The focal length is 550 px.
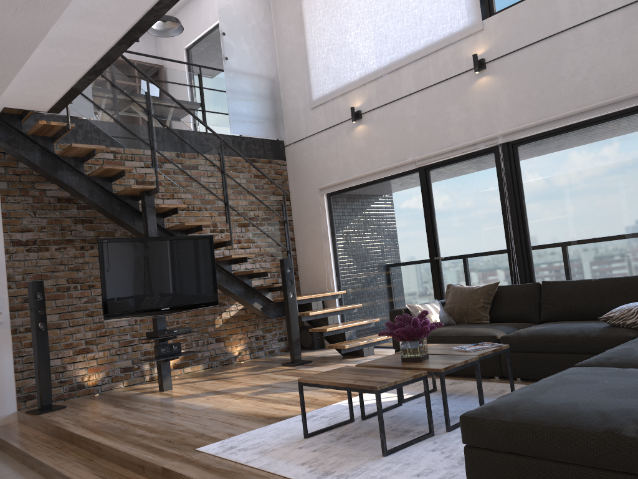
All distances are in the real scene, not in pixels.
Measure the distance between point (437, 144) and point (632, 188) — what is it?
6.55ft

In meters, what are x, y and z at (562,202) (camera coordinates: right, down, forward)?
(2.25, -0.42, 5.09)

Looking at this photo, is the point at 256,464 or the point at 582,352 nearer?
the point at 256,464

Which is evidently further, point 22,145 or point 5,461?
point 22,145

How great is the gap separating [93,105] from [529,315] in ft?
14.3

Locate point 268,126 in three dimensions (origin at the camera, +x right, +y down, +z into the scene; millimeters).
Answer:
(-705, -1680, 7674)

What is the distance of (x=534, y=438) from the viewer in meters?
1.91

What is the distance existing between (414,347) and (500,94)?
3.17 meters

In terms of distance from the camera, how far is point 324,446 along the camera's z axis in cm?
304

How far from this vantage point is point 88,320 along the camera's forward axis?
582 cm

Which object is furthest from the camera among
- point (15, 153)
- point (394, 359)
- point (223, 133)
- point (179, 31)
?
point (223, 133)

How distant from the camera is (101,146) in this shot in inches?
205

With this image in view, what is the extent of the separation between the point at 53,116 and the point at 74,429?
10.9ft

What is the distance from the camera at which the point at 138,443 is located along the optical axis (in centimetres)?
357

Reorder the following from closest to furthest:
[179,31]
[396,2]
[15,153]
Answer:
[15,153]
[396,2]
[179,31]

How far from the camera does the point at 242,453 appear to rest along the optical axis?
3096 mm

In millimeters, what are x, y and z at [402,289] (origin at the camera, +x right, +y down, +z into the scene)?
(982, 484, 6522)

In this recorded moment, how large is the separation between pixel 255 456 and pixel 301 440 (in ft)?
1.07

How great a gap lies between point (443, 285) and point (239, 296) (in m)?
2.34

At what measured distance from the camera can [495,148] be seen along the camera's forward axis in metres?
5.54

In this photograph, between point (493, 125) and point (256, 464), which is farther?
point (493, 125)

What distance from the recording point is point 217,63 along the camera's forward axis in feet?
30.3

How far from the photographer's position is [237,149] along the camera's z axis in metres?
7.36
